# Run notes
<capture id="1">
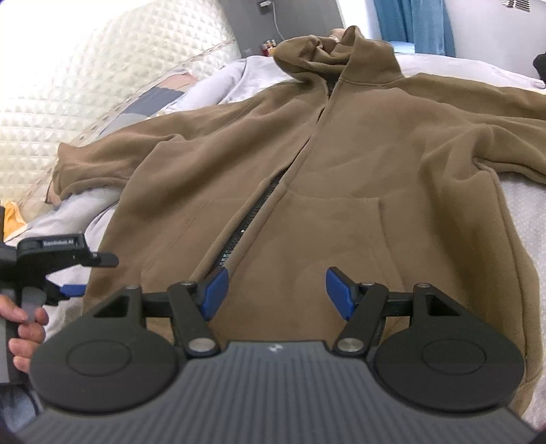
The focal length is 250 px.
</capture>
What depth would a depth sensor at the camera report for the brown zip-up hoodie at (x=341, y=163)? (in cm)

31.4 cm.

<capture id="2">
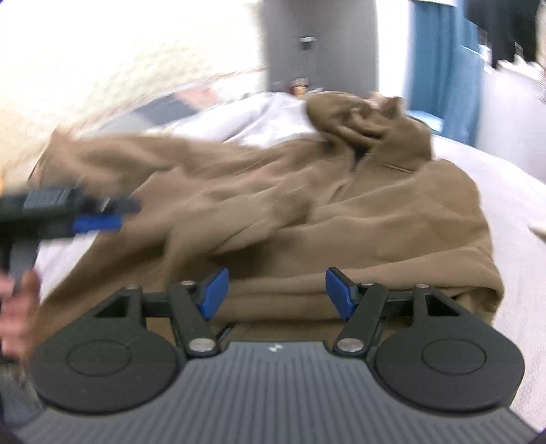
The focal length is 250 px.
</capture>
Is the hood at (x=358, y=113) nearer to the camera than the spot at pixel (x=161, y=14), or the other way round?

The hood at (x=358, y=113).

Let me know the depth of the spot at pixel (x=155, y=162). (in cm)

46.2 cm.

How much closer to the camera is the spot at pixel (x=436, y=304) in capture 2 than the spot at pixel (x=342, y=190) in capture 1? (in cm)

20.5 cm.

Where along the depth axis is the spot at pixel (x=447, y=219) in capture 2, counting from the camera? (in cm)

29.7 cm.

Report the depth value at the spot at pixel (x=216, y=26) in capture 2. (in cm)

86.4 cm.

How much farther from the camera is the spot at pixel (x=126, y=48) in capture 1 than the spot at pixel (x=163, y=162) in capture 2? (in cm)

24.6 cm.

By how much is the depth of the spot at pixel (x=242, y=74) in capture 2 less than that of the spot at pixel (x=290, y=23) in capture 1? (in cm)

18.5 cm.

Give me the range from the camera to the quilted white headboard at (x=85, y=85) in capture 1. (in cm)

64.2 cm.

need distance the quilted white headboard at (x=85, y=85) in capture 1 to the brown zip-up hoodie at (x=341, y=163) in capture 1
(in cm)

95.2 cm.

